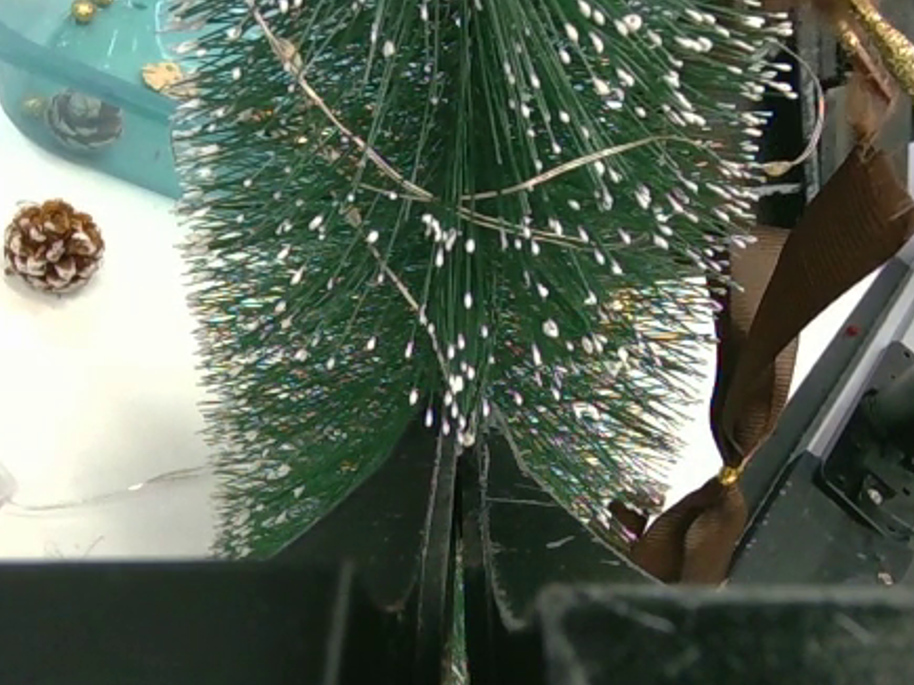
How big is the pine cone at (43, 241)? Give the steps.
Physical size ≈ 4.3 cm
Edges: (9, 223), (96, 270)
Size in the image = sqrt((96 - 9)^2 + (270 - 223)^2) = 99 px
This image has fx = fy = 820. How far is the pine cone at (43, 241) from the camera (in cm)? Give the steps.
Depth = focal length * physical size / size in the image = 820 * 4.3 / 99 = 35.6 cm
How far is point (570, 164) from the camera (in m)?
0.12
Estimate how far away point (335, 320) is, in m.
0.13
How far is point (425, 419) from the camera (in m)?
0.13
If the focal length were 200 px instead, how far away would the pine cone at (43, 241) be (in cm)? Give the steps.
Depth = focal length * physical size / size in the image = 200 * 4.3 / 99 = 8.7 cm
